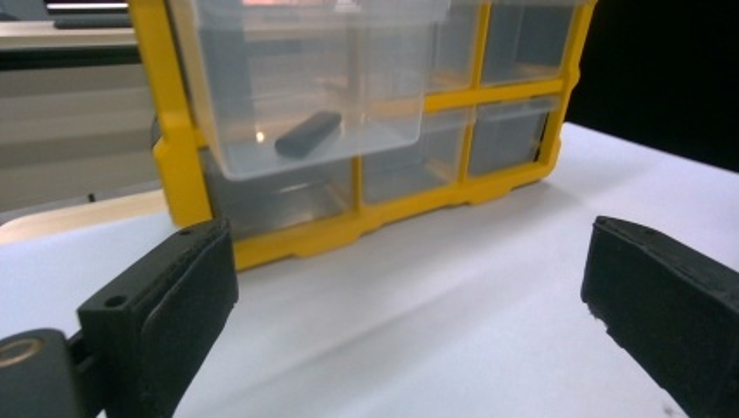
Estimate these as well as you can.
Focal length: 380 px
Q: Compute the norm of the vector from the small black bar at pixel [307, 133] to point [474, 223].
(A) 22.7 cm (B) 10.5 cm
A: (A) 22.7 cm
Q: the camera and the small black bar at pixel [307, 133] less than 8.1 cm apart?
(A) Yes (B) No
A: (B) No
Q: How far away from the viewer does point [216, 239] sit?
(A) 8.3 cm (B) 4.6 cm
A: (A) 8.3 cm
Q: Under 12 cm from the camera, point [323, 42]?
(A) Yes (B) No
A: (B) No
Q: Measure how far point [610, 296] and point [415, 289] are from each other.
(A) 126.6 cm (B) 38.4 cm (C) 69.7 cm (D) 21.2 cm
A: (D) 21.2 cm
